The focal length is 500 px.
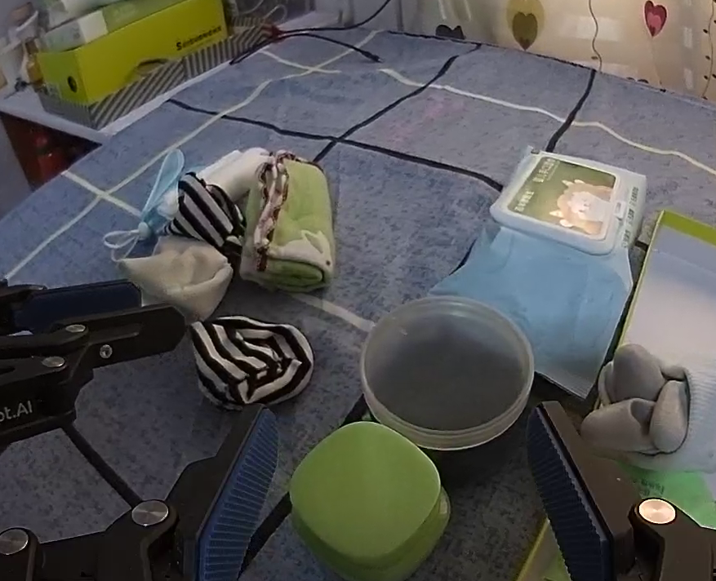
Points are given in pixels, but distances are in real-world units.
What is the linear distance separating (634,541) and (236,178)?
0.36 m

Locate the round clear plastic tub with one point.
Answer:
(447, 372)

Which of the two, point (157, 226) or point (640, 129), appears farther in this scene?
point (640, 129)

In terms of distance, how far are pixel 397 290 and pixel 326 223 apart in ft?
0.22

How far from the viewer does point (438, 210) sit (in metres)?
0.35

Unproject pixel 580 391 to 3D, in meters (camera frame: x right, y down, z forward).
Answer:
(0.098, 0.046, 0.205)

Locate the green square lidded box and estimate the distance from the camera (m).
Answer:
(372, 507), 0.157 m

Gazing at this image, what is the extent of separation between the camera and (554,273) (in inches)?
8.56

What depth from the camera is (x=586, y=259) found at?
0.21 m

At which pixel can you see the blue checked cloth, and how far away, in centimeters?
(687, 119), 43.8 centimeters

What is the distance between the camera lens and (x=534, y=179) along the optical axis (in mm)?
260

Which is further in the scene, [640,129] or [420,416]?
[640,129]

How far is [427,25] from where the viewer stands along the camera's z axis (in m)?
0.63

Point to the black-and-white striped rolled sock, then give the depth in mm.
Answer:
[250,360], 251 mm

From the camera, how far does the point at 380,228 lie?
1.148 ft

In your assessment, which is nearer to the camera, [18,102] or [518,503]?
[518,503]

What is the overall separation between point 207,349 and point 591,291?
192 millimetres

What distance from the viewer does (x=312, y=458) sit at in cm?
17.2

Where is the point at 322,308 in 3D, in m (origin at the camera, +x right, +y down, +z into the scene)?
(-0.021, 0.011, 0.299)

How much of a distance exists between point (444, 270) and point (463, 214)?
5.7 centimetres

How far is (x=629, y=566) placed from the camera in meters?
0.06

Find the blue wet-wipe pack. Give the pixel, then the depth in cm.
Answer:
(564, 233), 21.9 cm
